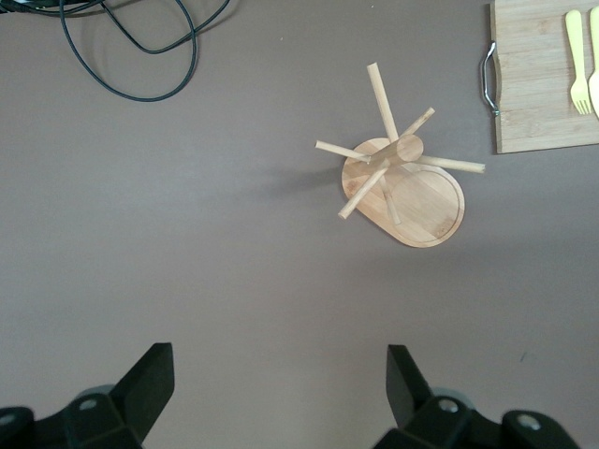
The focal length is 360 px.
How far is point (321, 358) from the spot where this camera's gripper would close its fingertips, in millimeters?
516

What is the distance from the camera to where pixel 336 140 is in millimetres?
607

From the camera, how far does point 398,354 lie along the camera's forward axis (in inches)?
5.50

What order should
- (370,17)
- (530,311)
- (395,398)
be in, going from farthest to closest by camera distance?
(530,311) → (370,17) → (395,398)

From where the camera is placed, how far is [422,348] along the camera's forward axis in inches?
25.26

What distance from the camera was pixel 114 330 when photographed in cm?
65.3

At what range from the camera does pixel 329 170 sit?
2.011ft

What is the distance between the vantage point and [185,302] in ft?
2.113

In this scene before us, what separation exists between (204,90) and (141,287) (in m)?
0.360

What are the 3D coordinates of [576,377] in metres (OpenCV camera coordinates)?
(0.485, 0.264, 0.638)

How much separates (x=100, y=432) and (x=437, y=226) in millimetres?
591

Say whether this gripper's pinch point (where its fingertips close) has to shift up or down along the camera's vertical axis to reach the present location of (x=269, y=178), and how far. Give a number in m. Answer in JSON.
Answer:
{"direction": "up", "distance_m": 0.148}

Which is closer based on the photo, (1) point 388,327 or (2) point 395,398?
(2) point 395,398

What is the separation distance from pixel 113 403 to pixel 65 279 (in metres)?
0.654

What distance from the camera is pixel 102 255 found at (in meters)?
0.639

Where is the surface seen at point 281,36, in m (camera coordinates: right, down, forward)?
(-0.035, -0.315, 0.592)

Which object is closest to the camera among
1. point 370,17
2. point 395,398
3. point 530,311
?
point 395,398

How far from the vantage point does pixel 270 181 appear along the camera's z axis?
0.618 m

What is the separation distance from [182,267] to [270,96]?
32.9 centimetres

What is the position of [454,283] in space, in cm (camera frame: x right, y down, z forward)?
(26.3, 9.6, 62.7)

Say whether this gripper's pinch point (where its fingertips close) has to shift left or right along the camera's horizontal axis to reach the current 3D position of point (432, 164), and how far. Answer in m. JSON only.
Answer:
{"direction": "right", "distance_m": 0.144}

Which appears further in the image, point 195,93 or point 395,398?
point 195,93

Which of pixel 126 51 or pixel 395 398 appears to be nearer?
pixel 395 398

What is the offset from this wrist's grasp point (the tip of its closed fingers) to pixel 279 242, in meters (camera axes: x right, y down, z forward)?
(-0.030, -0.038, 0.464)

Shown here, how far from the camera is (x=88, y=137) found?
0.619 meters

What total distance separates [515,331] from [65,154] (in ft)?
2.763

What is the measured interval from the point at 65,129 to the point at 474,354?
816 millimetres
